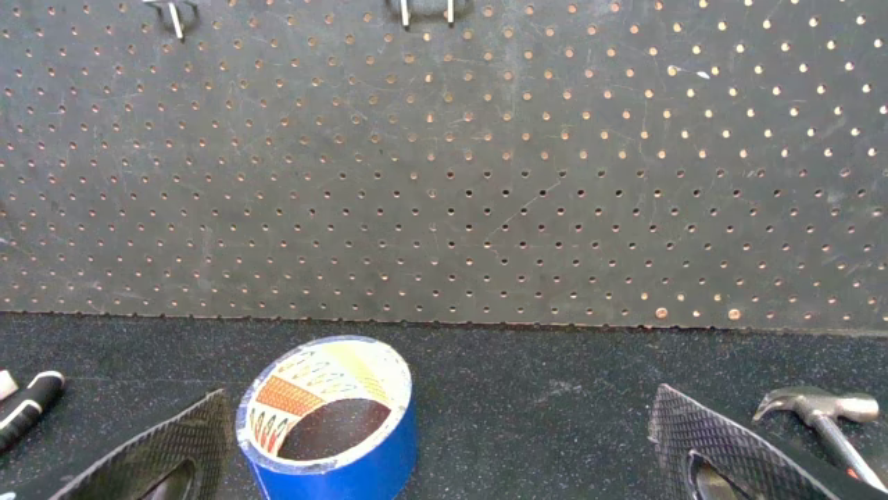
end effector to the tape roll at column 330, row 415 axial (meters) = 0.132
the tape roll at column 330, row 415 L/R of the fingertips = left
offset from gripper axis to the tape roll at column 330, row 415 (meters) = left by 0.073 / down by 0.154
